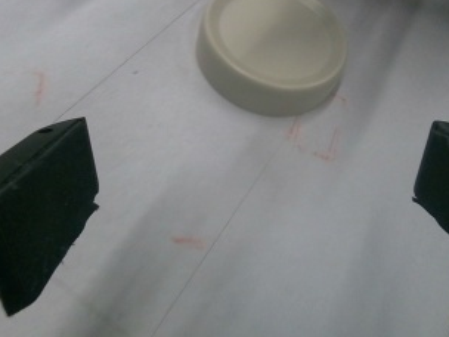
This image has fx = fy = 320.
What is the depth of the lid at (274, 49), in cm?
17.1
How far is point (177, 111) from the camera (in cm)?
16.1
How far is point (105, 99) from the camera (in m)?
0.16
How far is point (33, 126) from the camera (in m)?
0.14
